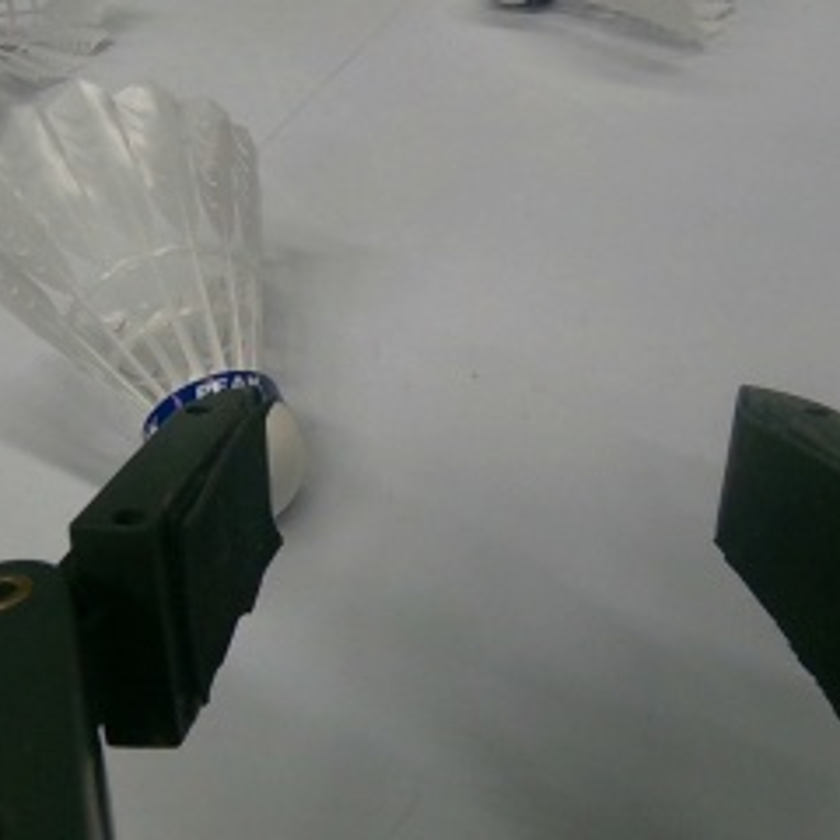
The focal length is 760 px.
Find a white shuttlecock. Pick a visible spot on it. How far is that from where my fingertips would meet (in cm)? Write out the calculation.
Where the fingertips would meet: pixel (496, 464), depth ≈ 11.2 cm
White shuttlecock: pixel (110, 218), depth ≈ 13.6 cm
Forward = object depth - fingertip depth = 13.6 - 11.2 = 2.4 cm
Right of the fingertips ≈ -6.7 cm
Down from the fingertips ≈ -4.3 cm
Total distance = √(forward² + right² + down²) = √(2.4² + (-6.7)² + (-4.3)²) = 8.3 cm
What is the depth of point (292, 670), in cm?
12.5
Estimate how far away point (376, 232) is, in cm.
19.1
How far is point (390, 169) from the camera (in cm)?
20.7
